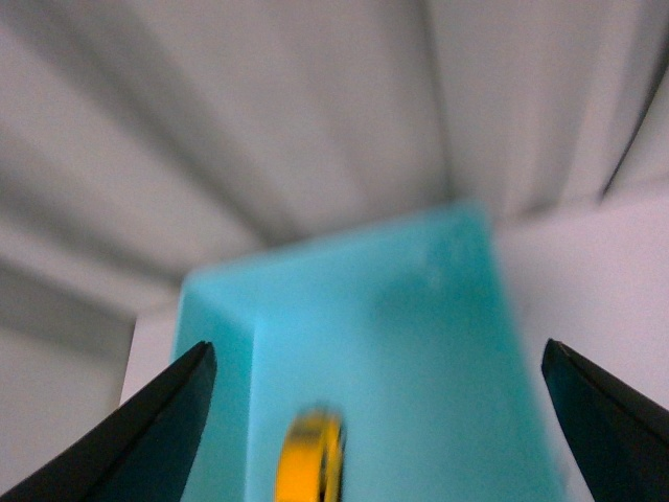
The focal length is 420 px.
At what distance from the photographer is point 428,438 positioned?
0.320m

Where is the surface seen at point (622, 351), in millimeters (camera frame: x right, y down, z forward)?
(217, 71, 311)

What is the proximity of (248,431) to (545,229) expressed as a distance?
0.324 m

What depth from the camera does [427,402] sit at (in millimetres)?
334

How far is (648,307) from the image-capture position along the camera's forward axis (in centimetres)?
32.0

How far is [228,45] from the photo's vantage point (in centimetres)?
19.6

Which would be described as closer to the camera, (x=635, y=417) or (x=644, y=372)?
(x=635, y=417)

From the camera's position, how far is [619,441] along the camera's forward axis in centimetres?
7.6

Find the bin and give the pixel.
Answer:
(418,356)

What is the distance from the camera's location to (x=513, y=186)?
32.6 centimetres

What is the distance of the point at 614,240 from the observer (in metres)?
0.354

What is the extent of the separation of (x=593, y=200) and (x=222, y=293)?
1.089ft

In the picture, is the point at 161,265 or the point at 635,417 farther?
the point at 161,265

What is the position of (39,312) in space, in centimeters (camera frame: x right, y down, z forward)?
(-26.9, 5.0, 37.8)

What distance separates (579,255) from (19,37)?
0.400 meters

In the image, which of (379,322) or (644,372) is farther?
(379,322)

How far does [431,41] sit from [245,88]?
9.8 cm

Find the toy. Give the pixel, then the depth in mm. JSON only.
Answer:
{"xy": [310, 459], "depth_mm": 283}

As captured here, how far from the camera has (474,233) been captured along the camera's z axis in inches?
11.71
